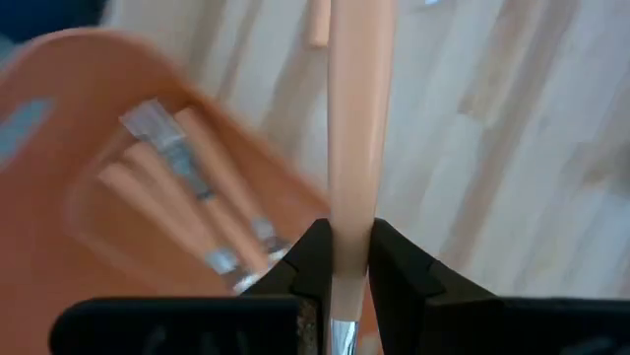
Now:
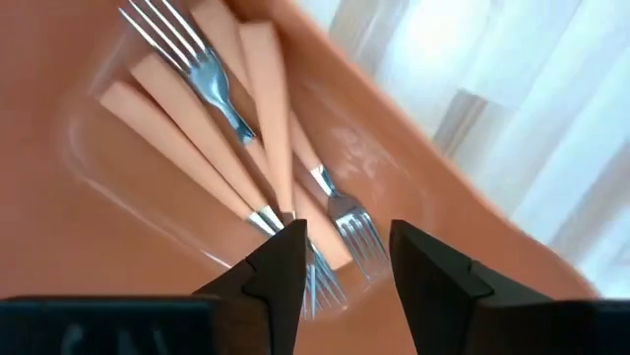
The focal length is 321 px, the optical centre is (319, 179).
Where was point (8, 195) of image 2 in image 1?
[15, 249]
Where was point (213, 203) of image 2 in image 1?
[178, 248]
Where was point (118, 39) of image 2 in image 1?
[115, 135]
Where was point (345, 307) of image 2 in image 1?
hidden
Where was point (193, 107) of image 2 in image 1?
[166, 177]
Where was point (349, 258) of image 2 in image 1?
hidden
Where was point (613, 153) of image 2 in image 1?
[458, 194]
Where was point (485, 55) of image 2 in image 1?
hidden
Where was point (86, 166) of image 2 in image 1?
[79, 224]
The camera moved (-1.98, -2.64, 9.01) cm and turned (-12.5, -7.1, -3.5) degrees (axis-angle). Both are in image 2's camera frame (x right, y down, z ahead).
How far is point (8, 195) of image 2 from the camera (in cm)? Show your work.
Same point in image 1: (15, 249)
Lens distortion: small
Corrected for the turn = (15, 249) rotated by (12.5, 7.1, 3.5) degrees = (86, 159)
Parallax in x = 86 − 8 = 78 px
Pixels from centre = 86 − 319 = -233 px
Depth = (focal length × move right − pixels from centre × move ahead) ÷ parallax = (321 × (-1.98) − (-233) × 9.01) ÷ 78 = (-635.58 − (-2099.33)) ÷ 78 = 1463.75 ÷ 78 = 18.8 cm
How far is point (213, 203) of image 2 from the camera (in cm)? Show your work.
Same point in image 1: (178, 248)
Lens distortion: small
Corrected for the turn = (178, 248) rotated by (12.5, 7.1, 3.5) degrees = (224, 168)
Parallax in y = 168 − 203 = -35 px
Pixels from centre = 168 − 179 = -11 px
Depth = (focal length × move down − pixels from centre × move ahead) ÷ parallax = (321 × (-2.64) − (-11) × 9.01) ÷ (-35) = (-847.44 − (-99.11)) ÷ (-35) = -748.33 ÷ (-35) = 21.4 cm
